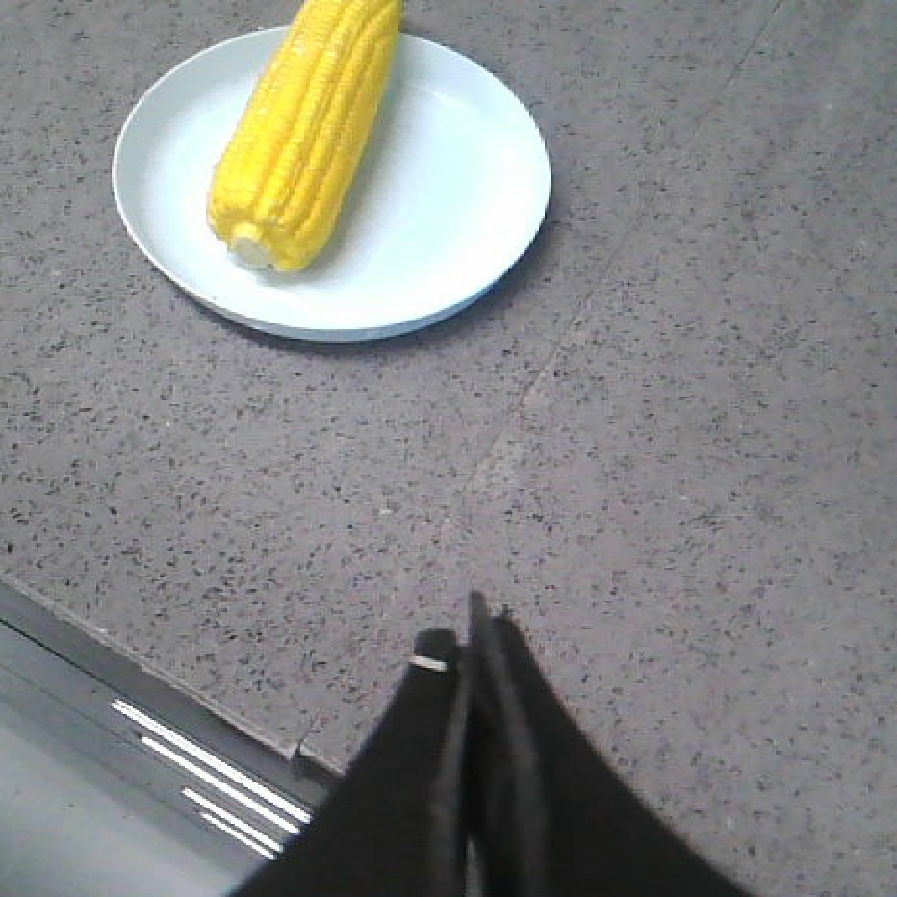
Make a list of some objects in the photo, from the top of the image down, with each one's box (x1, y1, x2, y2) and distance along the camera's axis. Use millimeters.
1. yellow corn cob: [208, 0, 402, 271]; 360 mm
2. white plate: [112, 27, 551, 341]; 430 mm

